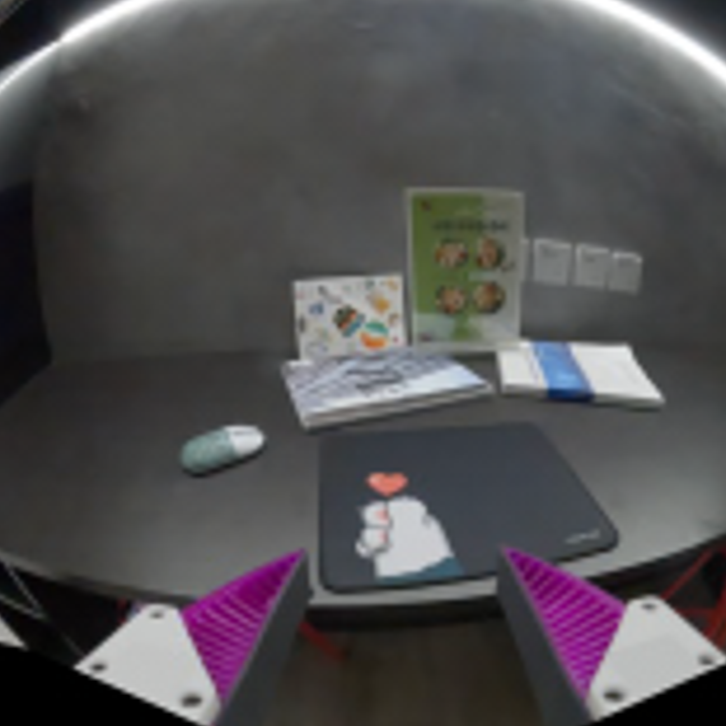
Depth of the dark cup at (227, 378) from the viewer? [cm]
no dark cup in view

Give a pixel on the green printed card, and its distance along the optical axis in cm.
(466, 264), 71.4 centimetres

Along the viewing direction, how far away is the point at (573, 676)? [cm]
6.1

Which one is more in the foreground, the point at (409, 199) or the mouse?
mouse

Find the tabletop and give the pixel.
(81, 461)

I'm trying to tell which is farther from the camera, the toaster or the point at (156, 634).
no toaster visible

